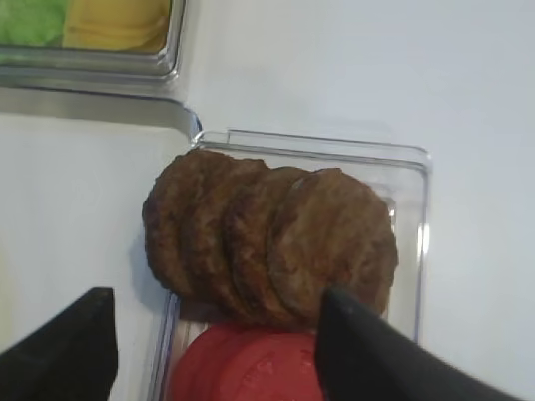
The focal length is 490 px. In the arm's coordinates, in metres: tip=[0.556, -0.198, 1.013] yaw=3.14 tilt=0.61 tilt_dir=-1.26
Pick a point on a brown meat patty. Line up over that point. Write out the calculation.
Brown meat patty: pixel (192, 174)
Going straight down, the gripper lands at: (270, 324)
Gap right in the picture ~ -0.038 m
Gap up in the picture ~ 0.078 m
Picture right, in the arm's axes = (cos(yaw), sin(yaw)) = (cos(3.14), sin(3.14)) = (-1.000, 0.002)
Picture up, in the arm's axes = (-sin(yaw), cos(yaw)) = (-0.002, -1.000)
Move = gap right * picture right + gap up * picture up = -0.038 * (-1.000, 0.002) + 0.078 * (-0.002, -1.000) = (0.038, -0.078) m
Goal = tip + move = (0.556, -0.198) + (0.038, -0.078) = (0.594, -0.276) m
Length of the move = sqrt(0.038**2 + (-0.078)**2) = 0.087 m
Already lined up (within 0.02 m)? 0.087 >= 0.02, so no
